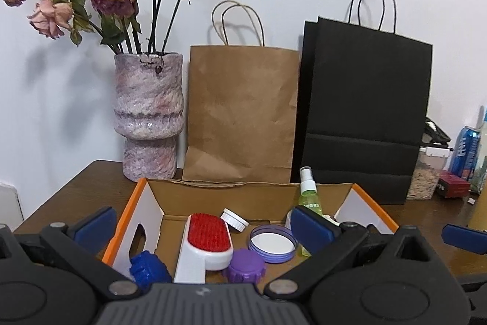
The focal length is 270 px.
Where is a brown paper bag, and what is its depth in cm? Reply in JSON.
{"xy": [241, 90], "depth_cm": 48.5}
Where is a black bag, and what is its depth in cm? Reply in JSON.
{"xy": [363, 93], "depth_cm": 41.2}
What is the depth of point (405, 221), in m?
0.39
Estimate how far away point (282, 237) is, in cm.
35.8
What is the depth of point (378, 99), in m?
0.41
